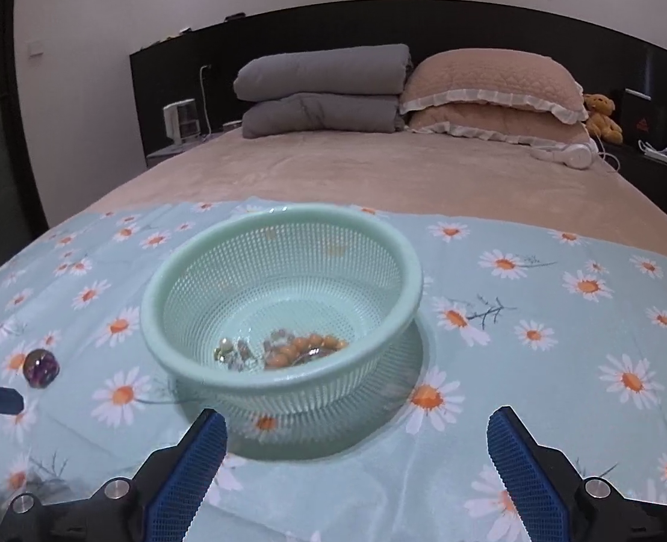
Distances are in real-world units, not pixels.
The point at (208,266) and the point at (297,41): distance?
63.1 in

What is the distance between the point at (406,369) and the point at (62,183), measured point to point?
80.8 in

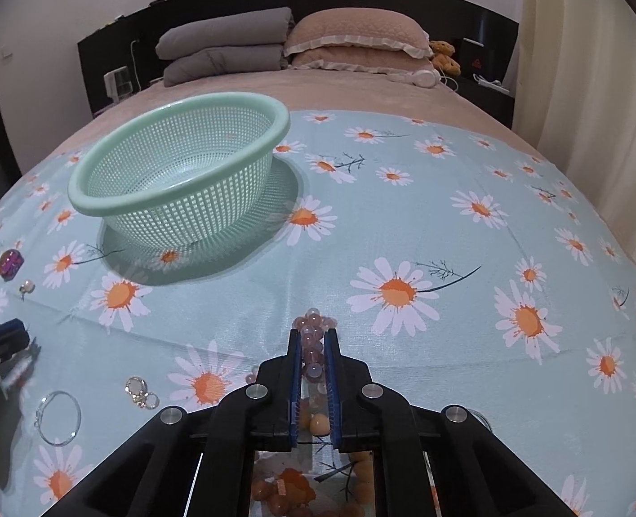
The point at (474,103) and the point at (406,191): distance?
52.5 in

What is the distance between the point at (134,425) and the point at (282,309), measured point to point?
4.8 in

